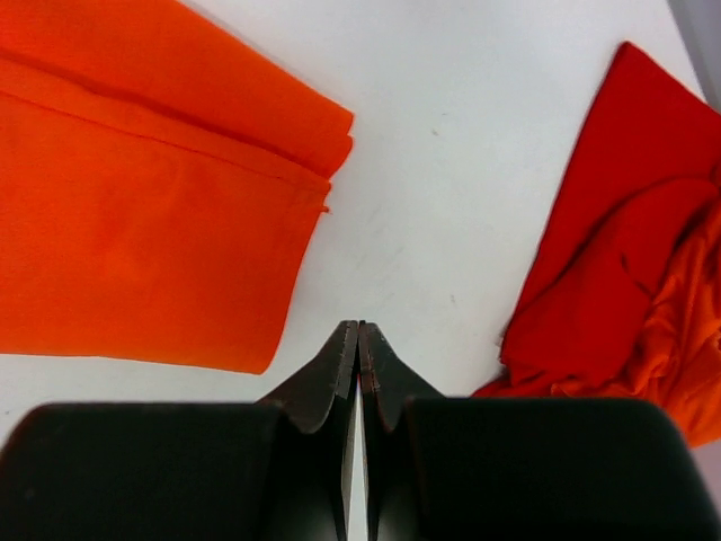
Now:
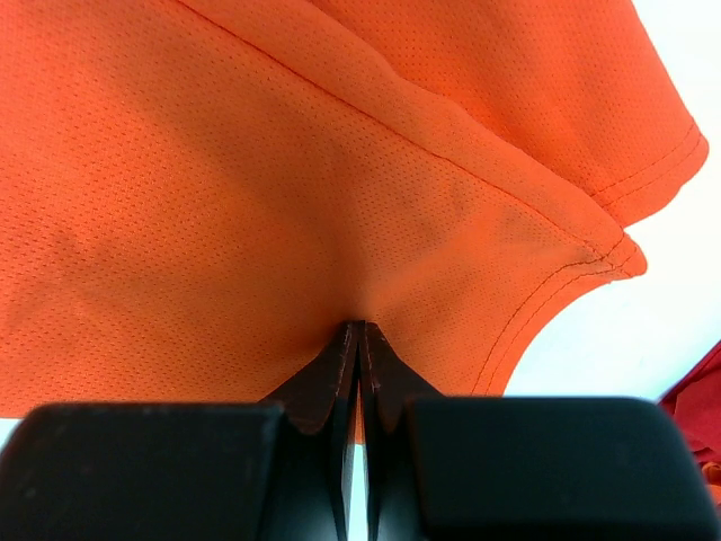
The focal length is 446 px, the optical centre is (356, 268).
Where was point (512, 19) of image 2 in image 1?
[181, 62]
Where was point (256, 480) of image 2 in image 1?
on the gripper
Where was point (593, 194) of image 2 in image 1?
[288, 157]
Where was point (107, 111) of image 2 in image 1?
out of view
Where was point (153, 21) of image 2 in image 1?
out of view
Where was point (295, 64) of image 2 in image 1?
[51, 103]
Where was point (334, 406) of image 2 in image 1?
on the gripper
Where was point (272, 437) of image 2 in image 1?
on the gripper
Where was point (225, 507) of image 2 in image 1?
on the gripper
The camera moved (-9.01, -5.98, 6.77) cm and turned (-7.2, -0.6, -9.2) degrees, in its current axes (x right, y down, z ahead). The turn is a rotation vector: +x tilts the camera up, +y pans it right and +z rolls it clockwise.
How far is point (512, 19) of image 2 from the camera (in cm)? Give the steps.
Match in image 1: (181, 62)
Lens distortion: small
Corrected for the turn = (181, 62) rotated by (7.2, 0.6, 9.2) degrees = (216, -37)
Parallax in x = 216 - 512 = -296 px
Pixels from centre = 216 - 356 = -140 px
Depth = (focal length · move right - pixels from centre · move ahead) / parallax = (446 · (-9.01) - (-140) · 6.77) / (-296) = (-4018.46 - (-947.8)) / (-296) = -3070.66 / (-296) = 10.4 cm
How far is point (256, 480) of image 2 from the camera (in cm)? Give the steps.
Match in image 1: it moves with the camera, so can't triangulate
Depth by eye ≈ 3.2 cm
